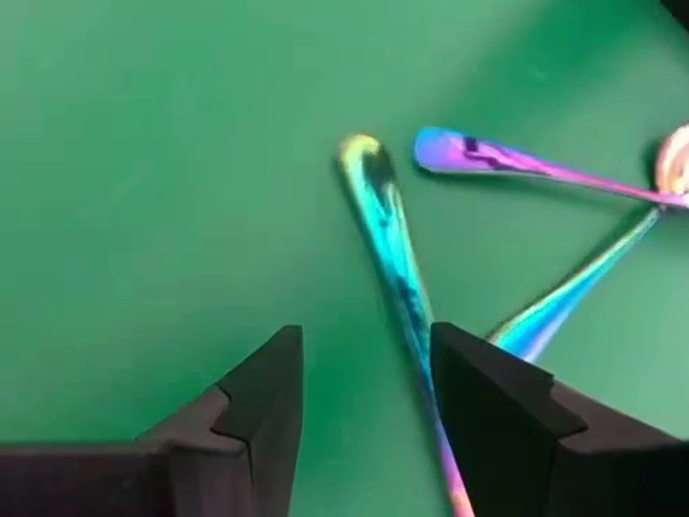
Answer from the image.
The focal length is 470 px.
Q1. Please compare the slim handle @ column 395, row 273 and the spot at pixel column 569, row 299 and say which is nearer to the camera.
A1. the slim handle @ column 395, row 273

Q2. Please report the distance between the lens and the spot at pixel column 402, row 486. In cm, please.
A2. 14.0cm

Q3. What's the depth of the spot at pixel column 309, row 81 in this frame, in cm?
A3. 16.5cm

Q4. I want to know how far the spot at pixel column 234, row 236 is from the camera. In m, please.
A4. 0.139m

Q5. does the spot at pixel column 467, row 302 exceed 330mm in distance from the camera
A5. nope

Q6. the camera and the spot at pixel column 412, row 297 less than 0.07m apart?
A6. nope

